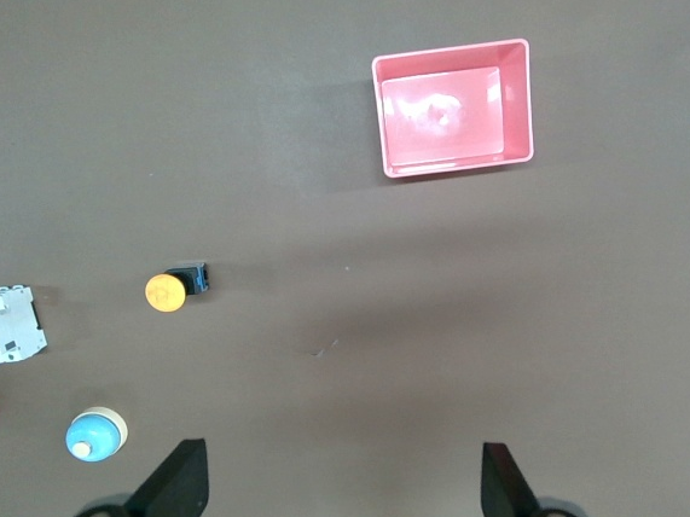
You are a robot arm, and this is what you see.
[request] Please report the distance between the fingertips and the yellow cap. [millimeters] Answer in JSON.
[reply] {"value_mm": 364}
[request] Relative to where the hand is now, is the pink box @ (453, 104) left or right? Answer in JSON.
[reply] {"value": "right"}
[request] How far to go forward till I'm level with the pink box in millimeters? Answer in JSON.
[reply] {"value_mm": 358}
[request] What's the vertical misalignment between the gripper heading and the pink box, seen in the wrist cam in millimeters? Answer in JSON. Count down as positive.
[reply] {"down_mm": -211}
